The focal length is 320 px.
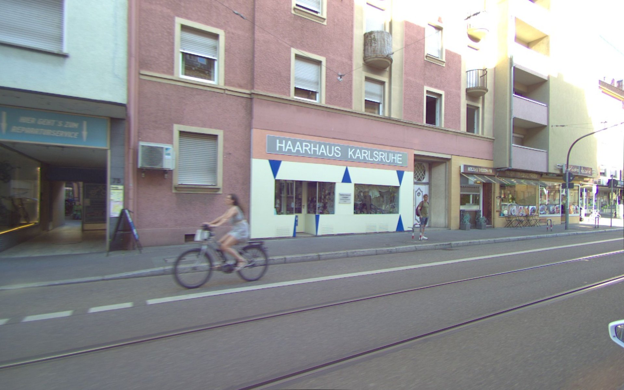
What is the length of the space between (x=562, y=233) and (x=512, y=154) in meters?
4.96

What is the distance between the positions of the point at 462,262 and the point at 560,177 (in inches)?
631

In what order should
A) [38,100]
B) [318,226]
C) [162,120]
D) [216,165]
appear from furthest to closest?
[318,226] > [216,165] > [162,120] > [38,100]

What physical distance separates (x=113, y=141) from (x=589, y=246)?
49.6 feet

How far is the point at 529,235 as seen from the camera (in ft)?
49.1

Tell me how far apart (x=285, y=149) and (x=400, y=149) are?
19.3ft

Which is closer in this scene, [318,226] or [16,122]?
[16,122]

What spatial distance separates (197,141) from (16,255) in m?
5.33

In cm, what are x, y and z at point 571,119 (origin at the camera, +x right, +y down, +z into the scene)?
(1786, -517, 2223)

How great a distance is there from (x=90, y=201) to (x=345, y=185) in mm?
11665

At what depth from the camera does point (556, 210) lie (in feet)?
74.5

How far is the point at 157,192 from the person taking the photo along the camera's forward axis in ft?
31.7

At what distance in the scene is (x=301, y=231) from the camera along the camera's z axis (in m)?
12.7

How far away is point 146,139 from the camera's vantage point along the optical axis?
9.37 metres

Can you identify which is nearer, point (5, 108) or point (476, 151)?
point (5, 108)

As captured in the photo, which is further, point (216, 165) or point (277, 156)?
point (277, 156)

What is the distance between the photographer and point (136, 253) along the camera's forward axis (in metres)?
8.24

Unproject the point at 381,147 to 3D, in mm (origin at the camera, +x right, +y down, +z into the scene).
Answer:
(2943, -2093, 14070)

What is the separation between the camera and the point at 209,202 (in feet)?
34.2

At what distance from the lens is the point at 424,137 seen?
15.6 m

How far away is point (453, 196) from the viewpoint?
54.9 feet

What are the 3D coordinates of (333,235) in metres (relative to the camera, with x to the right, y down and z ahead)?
(0.75, 1.40, 12.34)

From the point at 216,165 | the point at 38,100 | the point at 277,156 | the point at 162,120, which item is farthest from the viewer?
the point at 277,156
